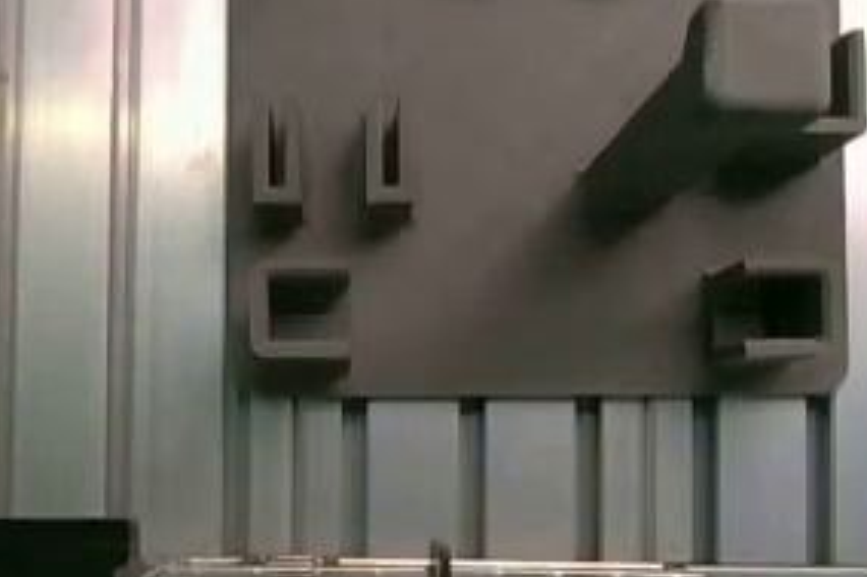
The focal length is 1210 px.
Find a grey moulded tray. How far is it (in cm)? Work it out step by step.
Location: (547, 80)
Endpoints: (230, 68), (862, 68)
Span in the image = 862 - 230 = 632 px
Real span ≈ 20.4 cm
Depth = focal length · real span / span in the image = 1210 · 20.4 / 632 = 39.1 cm
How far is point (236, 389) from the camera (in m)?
0.41
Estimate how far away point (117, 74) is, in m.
0.41
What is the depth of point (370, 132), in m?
0.39
